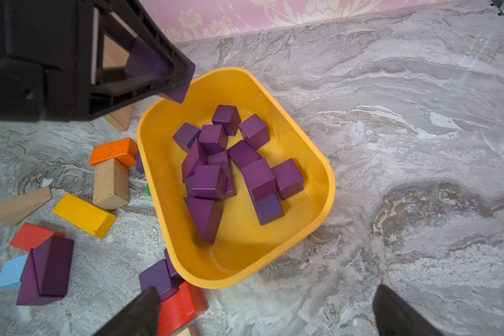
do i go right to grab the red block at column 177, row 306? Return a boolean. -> False
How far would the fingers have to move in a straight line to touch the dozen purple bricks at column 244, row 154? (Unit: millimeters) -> approx 203 mm
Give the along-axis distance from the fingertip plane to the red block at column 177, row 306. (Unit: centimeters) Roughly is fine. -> Still 8 cm.
